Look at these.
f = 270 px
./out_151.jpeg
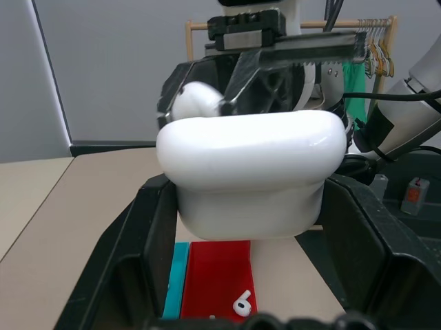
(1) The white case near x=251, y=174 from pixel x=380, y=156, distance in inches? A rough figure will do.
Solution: 13 in
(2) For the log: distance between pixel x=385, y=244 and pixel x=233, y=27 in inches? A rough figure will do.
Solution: 4 in
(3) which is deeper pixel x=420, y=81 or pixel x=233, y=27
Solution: pixel x=420, y=81
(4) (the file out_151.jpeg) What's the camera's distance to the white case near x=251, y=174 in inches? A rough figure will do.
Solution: 3 in
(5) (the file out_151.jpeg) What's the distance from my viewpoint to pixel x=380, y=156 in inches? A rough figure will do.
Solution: 13 in
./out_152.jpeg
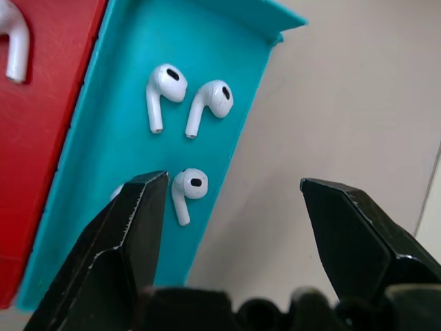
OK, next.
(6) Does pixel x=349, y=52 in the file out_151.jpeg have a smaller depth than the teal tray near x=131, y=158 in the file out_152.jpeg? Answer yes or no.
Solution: yes
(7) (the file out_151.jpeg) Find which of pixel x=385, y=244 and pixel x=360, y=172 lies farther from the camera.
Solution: pixel x=360, y=172
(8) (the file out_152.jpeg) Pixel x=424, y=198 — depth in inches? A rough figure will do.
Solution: 7 in
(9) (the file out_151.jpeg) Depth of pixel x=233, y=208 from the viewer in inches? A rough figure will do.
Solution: 3 in
